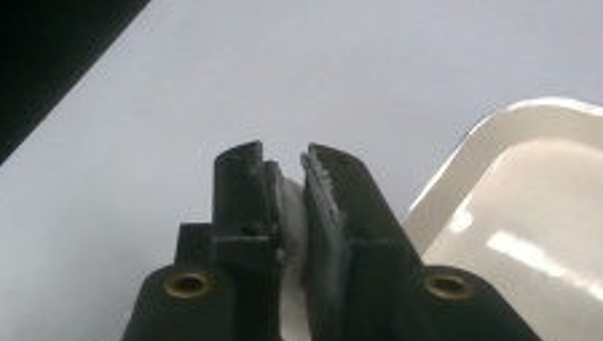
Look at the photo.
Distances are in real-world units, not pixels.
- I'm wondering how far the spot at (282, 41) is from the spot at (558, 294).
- 22.4 centimetres.
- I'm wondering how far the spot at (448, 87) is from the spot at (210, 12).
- 20.9 centimetres.
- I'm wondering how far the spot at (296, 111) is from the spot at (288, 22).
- 7.9 centimetres.
